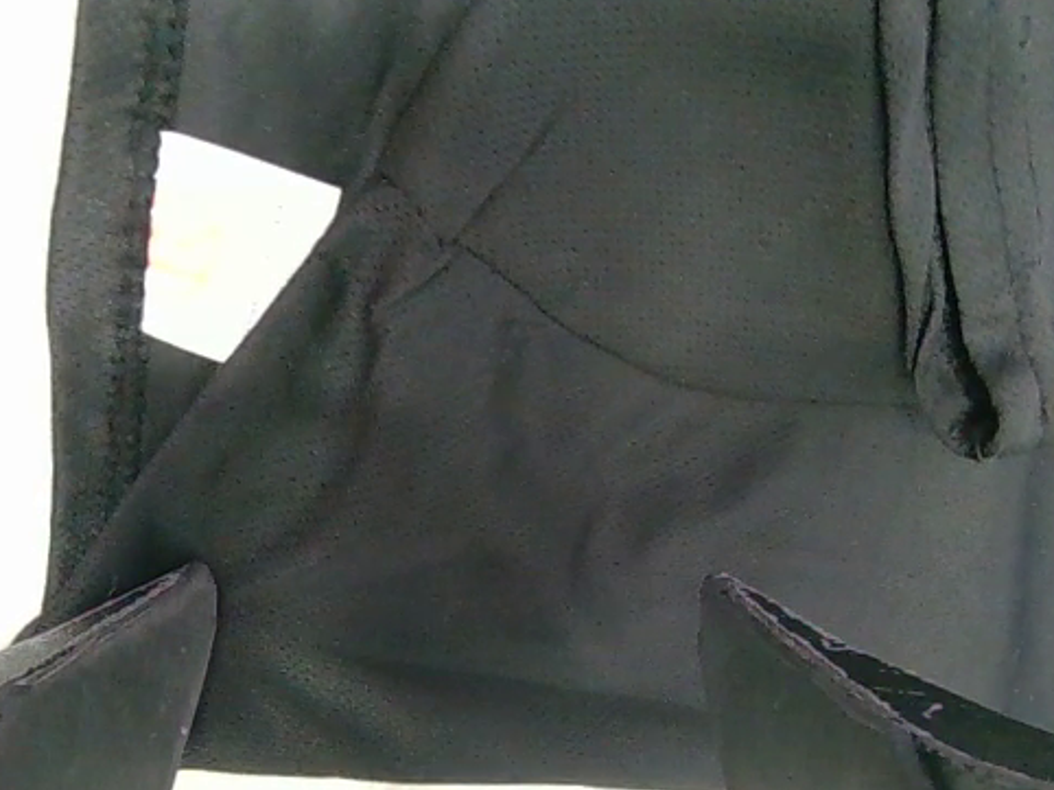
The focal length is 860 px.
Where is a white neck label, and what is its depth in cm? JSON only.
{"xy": [237, 244], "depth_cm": 13.0}
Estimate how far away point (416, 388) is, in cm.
14.6
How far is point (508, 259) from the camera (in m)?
0.143
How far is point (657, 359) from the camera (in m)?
0.153
